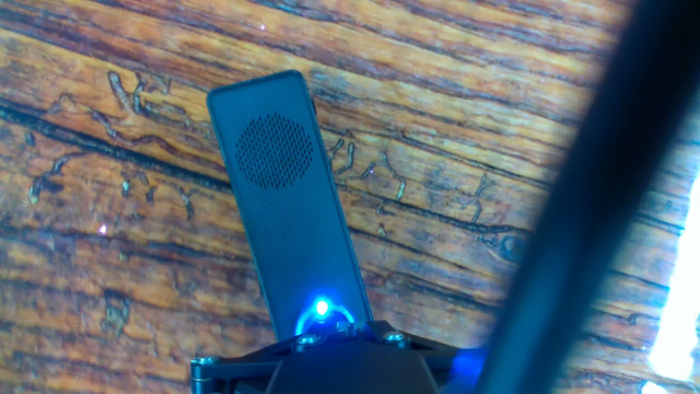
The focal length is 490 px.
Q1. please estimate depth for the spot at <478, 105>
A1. 348 millimetres

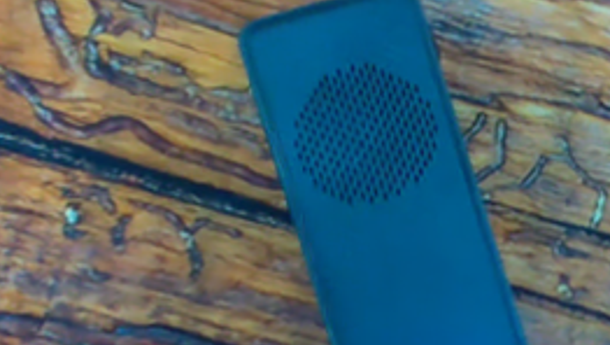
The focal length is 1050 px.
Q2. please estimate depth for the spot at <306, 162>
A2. 335 millimetres

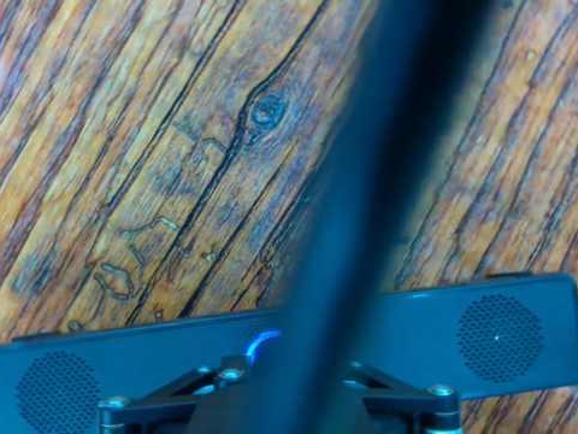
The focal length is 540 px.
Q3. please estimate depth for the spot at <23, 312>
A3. 339 millimetres

